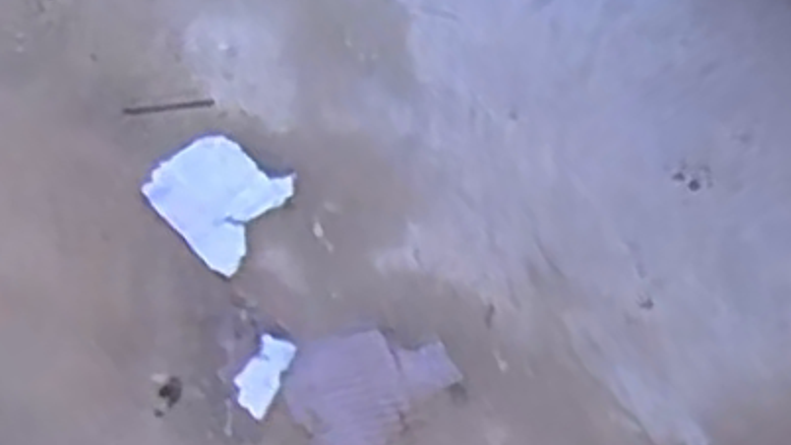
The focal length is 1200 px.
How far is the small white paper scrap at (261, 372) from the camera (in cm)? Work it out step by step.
Edge pixels: (290, 341), (252, 417)
Actual size: about 5.3 cm
Size in the image = sqrt((290 - 252)^2 + (417 - 341)^2) = 85 px
Distance from the camera = focal length * actual size / size in the image = 1200 * 5.3 / 85 = 74.8 cm
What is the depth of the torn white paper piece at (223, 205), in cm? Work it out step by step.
Edge pixels: (145, 181), (245, 255)
Actual size: about 8.9 cm
Size in the image = sqrt((245 - 145)^2 + (255 - 181)^2) = 124 px
Distance from the camera = focal length * actual size / size in the image = 1200 * 8.9 / 124 = 86.1 cm
